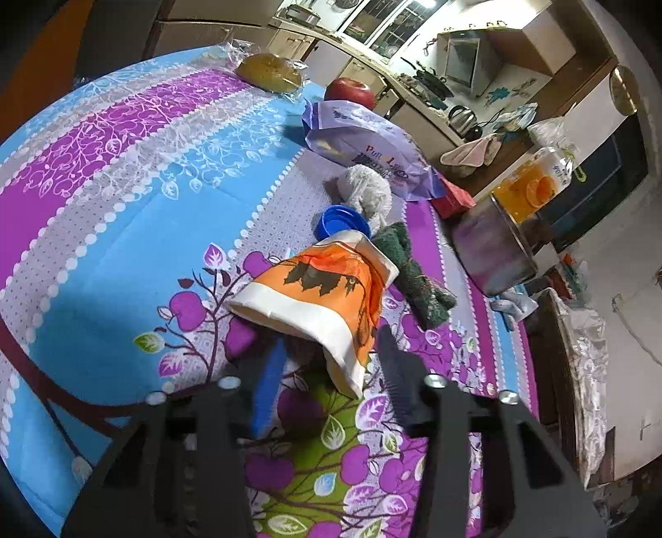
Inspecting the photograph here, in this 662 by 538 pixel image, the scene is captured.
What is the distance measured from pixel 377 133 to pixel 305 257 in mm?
179

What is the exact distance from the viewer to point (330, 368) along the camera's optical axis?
11.6 centimetres

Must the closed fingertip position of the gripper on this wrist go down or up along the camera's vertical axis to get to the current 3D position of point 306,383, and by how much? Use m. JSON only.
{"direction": "down", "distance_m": 0.023}

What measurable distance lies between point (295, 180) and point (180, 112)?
0.134 metres

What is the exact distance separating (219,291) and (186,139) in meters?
0.135

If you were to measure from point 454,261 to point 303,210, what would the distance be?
0.731 feet

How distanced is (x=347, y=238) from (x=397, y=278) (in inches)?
2.69

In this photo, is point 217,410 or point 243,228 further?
point 243,228

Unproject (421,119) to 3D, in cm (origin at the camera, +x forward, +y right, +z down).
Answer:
(118.4, 50.0, -87.0)

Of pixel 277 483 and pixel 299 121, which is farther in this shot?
pixel 299 121

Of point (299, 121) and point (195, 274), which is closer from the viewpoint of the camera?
point (195, 274)

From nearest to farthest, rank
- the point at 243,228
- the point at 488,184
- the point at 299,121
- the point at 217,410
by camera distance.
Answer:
1. the point at 217,410
2. the point at 243,228
3. the point at 299,121
4. the point at 488,184

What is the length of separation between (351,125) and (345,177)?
0.070 metres

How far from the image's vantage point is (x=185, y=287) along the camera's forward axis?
11.1 centimetres

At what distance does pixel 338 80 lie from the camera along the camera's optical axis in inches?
11.92

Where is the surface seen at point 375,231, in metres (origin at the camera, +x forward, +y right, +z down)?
(0.199, 0.033, -0.034)

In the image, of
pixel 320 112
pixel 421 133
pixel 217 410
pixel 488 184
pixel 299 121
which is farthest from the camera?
pixel 421 133

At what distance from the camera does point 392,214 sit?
0.266m

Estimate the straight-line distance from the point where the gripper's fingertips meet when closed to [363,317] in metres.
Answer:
0.020

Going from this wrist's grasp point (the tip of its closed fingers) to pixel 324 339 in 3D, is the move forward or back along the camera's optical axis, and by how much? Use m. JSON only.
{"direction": "back", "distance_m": 0.021}

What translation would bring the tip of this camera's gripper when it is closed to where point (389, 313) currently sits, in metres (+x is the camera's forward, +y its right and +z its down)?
(0.054, 0.042, -0.005)

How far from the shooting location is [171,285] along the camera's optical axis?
0.350ft

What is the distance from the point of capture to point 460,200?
1.109 feet

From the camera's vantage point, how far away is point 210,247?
12.9cm

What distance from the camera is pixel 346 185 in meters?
0.202

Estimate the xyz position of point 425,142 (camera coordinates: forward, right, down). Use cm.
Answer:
(128.4, 54.2, -76.8)

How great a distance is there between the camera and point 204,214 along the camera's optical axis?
5.38 inches
